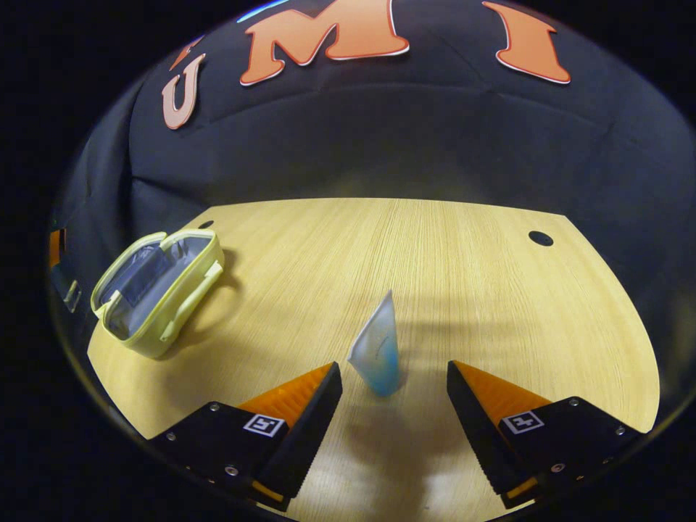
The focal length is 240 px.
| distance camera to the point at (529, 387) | 16 centimetres |
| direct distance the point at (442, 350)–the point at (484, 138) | 43 centimetres |
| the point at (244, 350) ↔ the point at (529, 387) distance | 35 centimetres |
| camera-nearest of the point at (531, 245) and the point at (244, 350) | the point at (244, 350) |
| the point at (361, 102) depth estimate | 35 centimetres |
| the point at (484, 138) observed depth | 34 centimetres |
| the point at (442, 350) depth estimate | 23 centimetres |
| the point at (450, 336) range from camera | 24 centimetres |
